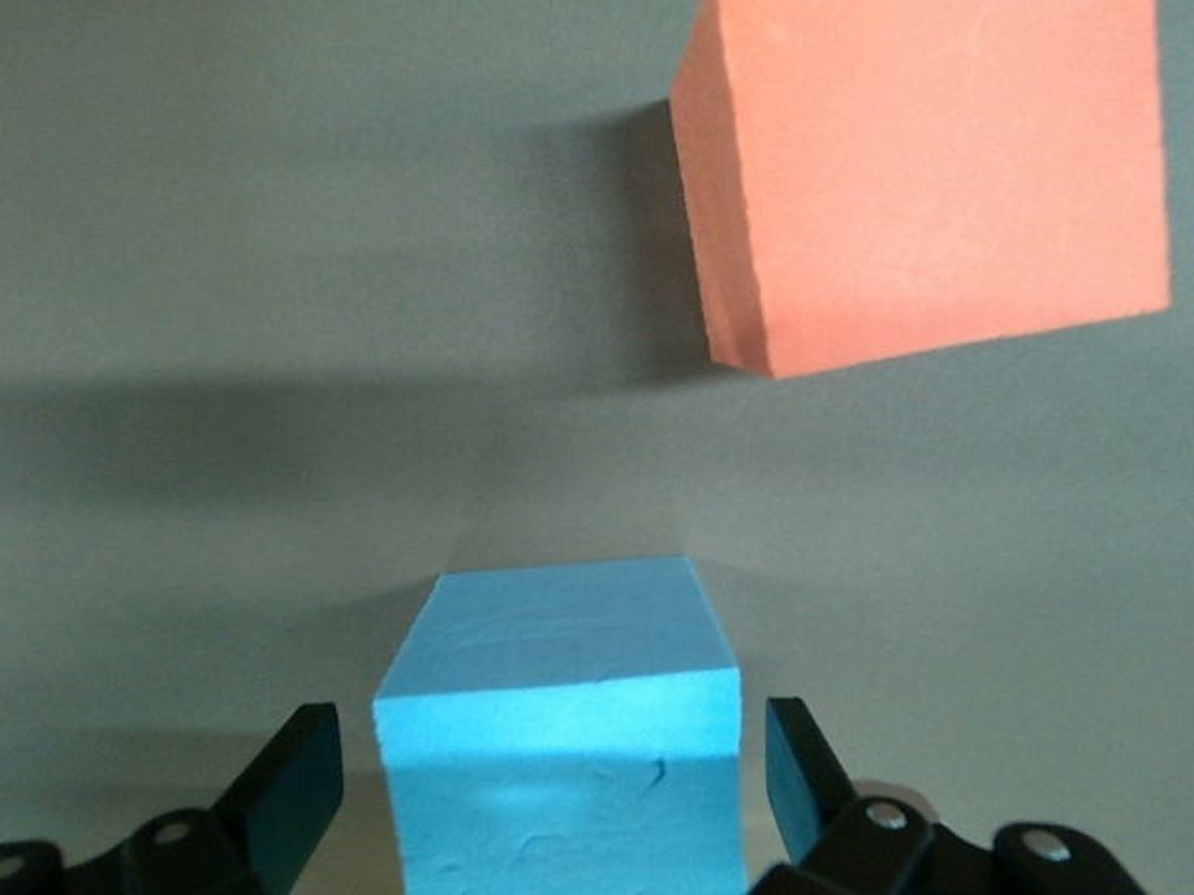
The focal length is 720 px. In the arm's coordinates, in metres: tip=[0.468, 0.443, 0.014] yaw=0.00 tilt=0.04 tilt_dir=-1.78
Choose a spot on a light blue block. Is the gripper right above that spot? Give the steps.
Light blue block: at (560, 718)
Going straight down, the gripper lands at: (553, 713)
Offset right in the picture ~ 0.004 m
Offset up in the picture ~ 0.022 m
Picture right, in the arm's axes = (cos(yaw), sin(yaw)) = (cos(0.00), sin(0.00)) = (1.000, 0.000)
Picture up, in the arm's axes = (-sin(yaw), cos(yaw)) = (0.000, 1.000)
Move = offset right * picture right + offset up * picture up = 0.004 * (1.000, 0.000) + 0.022 * (0.000, 1.000) = (0.004, 0.022) m
Goal = tip + move = (0.468, 0.443) + (0.004, 0.022) = (0.472, 0.465) m
Length of the move = sqrt(0.004**2 + 0.022**2) = 0.022 m
Lined up (within 0.02 m)? 0.022 >= 0.02, so no
